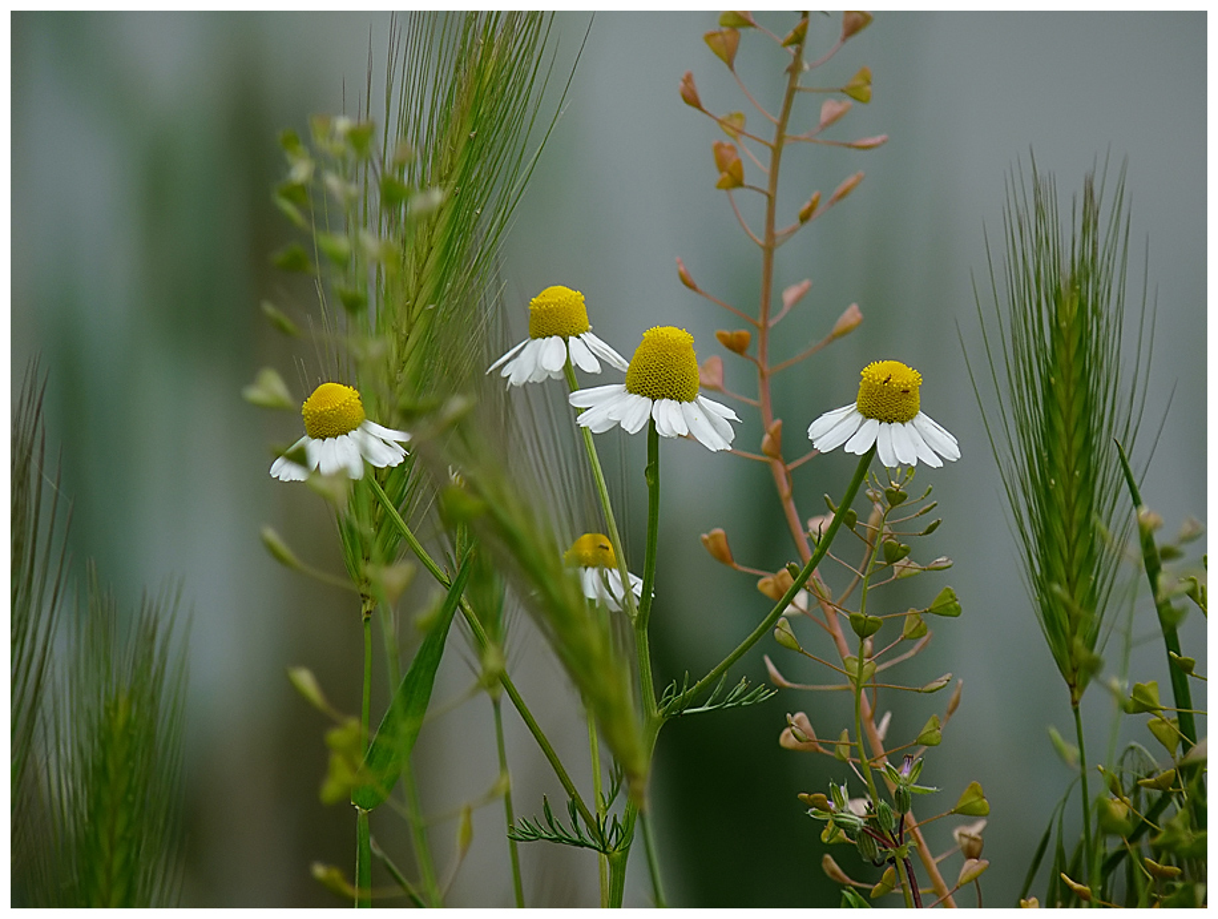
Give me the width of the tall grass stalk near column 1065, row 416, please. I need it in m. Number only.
0.021

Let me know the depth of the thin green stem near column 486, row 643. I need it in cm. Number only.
12.3

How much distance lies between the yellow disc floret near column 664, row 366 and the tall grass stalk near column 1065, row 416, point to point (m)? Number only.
0.056

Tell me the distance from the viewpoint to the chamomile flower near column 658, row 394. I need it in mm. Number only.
122

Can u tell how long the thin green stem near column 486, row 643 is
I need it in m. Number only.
0.046

